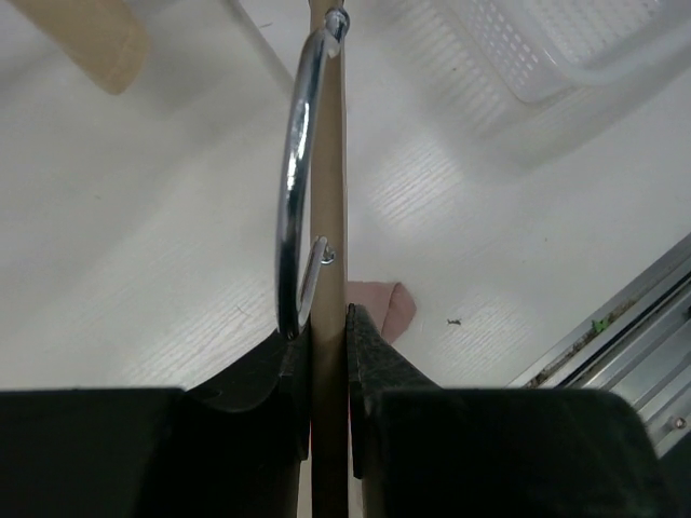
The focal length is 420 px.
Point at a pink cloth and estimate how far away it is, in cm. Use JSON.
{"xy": [390, 302], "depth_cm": 36.6}
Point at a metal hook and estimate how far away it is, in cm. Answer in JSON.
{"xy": [294, 301], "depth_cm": 9.1}
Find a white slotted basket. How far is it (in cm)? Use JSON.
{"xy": [547, 45], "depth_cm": 29.4}
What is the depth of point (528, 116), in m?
0.402
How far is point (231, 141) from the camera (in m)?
0.374
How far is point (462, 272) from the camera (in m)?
0.376
